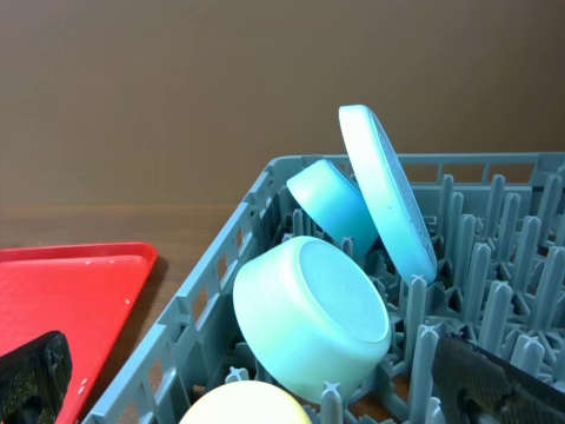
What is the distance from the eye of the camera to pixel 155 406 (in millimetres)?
209

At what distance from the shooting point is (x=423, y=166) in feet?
1.64

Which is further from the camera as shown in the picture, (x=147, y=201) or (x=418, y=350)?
(x=147, y=201)

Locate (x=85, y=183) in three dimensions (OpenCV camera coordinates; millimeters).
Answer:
(-364, -53, 675)

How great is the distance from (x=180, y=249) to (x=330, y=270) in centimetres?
31.2

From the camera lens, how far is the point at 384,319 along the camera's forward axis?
0.899ft

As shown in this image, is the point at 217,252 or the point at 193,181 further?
the point at 193,181

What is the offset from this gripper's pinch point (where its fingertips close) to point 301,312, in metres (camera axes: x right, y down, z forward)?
(0.019, 0.026, 0.137)

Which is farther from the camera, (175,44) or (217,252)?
(175,44)

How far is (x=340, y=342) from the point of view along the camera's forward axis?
0.747ft

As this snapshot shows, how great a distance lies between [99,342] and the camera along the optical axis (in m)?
0.36

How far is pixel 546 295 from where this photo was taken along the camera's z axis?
32.4 centimetres

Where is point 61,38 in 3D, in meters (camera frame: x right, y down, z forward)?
(-0.349, -0.275, 0.572)

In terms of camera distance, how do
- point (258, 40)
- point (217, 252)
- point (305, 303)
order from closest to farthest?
point (305, 303), point (217, 252), point (258, 40)

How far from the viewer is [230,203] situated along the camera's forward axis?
0.66 metres

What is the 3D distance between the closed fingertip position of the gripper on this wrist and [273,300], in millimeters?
153

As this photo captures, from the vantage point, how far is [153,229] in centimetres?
58.6

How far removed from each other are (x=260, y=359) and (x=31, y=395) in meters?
0.18

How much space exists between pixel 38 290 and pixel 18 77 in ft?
1.28

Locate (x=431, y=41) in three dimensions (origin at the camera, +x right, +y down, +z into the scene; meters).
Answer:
(0.199, -0.229, 0.528)

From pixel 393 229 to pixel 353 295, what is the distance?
5.8 centimetres

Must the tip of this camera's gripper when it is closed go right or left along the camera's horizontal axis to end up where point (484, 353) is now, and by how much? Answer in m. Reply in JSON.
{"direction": "right", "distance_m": 0.050}

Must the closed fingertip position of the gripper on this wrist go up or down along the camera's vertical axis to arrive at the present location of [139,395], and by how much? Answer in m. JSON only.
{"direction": "down", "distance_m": 0.060}

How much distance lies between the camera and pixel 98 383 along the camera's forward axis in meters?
0.32

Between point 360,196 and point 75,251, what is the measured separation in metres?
0.39

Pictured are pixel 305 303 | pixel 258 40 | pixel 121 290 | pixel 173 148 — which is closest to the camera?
pixel 305 303

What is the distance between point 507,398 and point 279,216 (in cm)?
45.1
